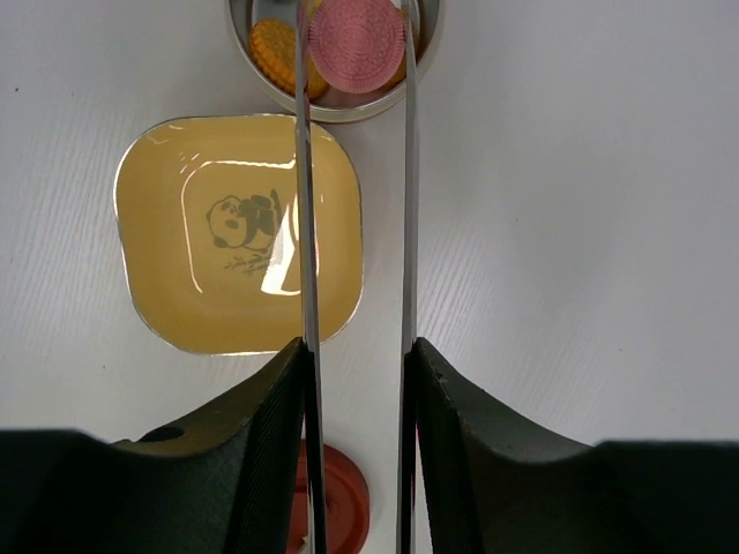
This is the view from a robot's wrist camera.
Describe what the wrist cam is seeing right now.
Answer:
The view looks down at a pale tabletop, with two long metal gripper fingers on black mounts reaching up the frame. A yellow rounded-square plate with a panda print sits left of center, and a round container at the top holds a pink disc and some orange-yellow pieces. Part of a round red object shows at the bottom, partly hidden by the gripper.
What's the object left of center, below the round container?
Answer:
A yellow plate with a panda print
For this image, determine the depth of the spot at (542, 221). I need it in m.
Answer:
0.313
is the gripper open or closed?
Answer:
Open
